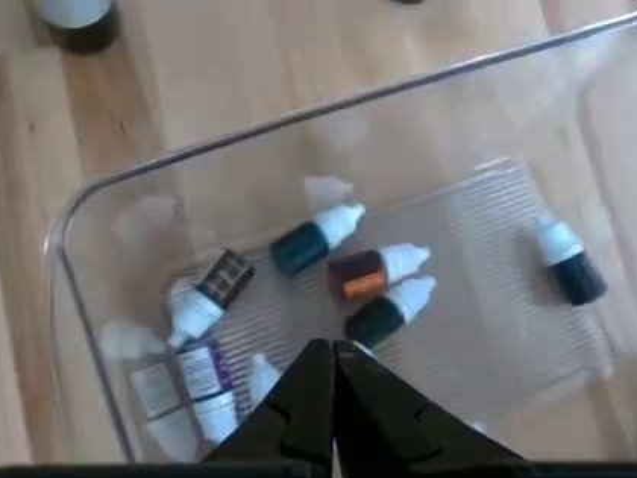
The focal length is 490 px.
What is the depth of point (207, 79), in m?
0.248
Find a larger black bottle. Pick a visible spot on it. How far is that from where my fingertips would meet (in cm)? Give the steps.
Where the fingertips would meet: at (336, 359), depth ≈ 10.9 cm
Larger black bottle: at (96, 29), depth ≈ 22.6 cm
Forward = object depth − fingertip depth = 22.6 − 10.9 = 11.7 cm
Right of the fingertips ≈ -10.0 cm
Down from the fingertips ≈ -13.3 cm
Straight-line distance = √(forward² + right² + down²) = √(11.7² + (-10.0)² + (-13.3)²) = 20.3 cm
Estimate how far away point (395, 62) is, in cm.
26.4
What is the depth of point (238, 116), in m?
0.247
